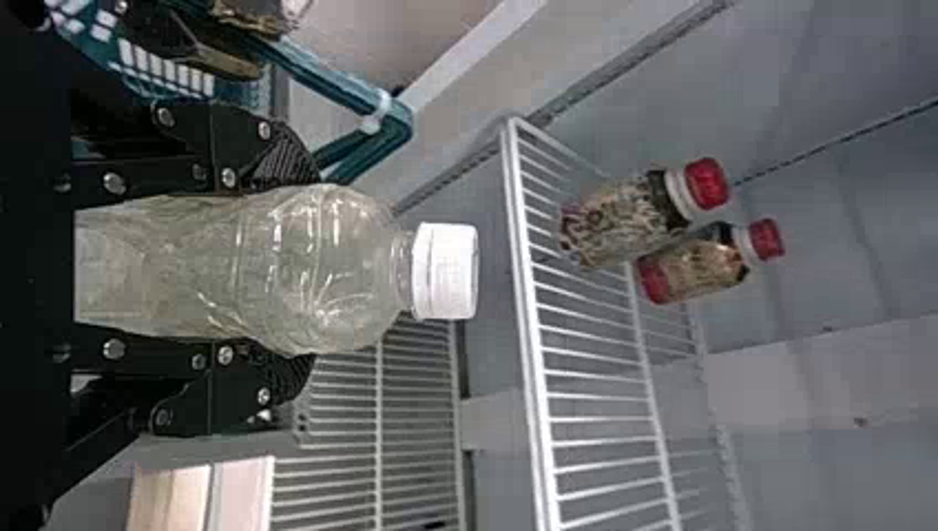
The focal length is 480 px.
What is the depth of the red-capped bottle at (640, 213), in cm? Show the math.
Actual span ≈ 13.0 cm
Endpoints: (559, 241), (727, 185)
Span in pixels = √((727 - 559)² + (241 - 185)²) = 177 px
Depth = focal length × actual span / span in pixels = 480 × 13.0 / 177 = 35.3 cm
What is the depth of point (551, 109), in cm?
42.6
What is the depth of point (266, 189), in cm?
14.8
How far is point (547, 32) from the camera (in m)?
0.35
